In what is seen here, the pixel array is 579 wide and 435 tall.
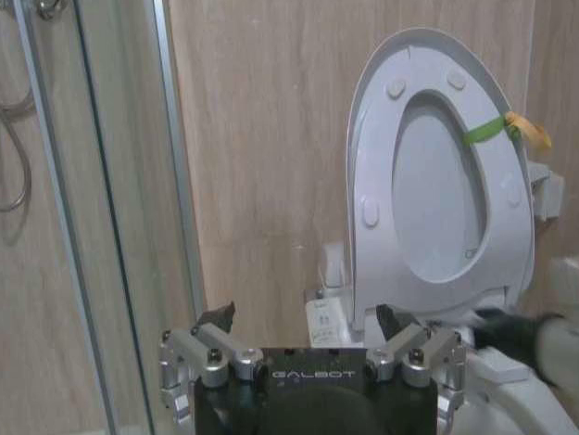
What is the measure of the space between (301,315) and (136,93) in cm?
69.7

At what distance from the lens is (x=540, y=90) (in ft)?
2.942

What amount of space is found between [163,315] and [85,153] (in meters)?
0.441

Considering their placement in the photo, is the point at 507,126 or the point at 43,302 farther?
the point at 43,302

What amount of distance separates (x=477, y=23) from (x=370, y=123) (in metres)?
0.561

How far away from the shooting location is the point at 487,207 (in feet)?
2.008

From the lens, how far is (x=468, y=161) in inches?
25.65

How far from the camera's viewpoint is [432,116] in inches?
26.16

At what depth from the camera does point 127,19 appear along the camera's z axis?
0.763 meters

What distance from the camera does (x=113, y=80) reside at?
0.752 m

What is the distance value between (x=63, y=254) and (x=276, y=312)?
67.6 centimetres

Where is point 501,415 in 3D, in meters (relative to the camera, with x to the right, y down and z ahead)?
(0.465, 0.326, 0.648)

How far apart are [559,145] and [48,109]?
122.8 cm

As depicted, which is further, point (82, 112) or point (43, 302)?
point (43, 302)

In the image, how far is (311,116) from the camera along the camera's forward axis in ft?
2.997

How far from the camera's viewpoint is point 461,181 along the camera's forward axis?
67.0 cm

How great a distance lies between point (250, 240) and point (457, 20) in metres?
0.803

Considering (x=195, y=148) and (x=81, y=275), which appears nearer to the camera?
(x=81, y=275)

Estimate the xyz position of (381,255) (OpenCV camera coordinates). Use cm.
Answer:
(18.4, 5.8, 60.6)

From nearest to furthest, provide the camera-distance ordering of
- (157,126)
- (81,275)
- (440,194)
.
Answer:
(81,275), (440,194), (157,126)

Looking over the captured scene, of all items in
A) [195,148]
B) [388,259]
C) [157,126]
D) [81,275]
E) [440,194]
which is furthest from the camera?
[195,148]

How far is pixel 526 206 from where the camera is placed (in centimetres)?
60.4

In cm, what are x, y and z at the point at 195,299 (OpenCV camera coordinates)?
(-30.5, 19.6, 97.2)
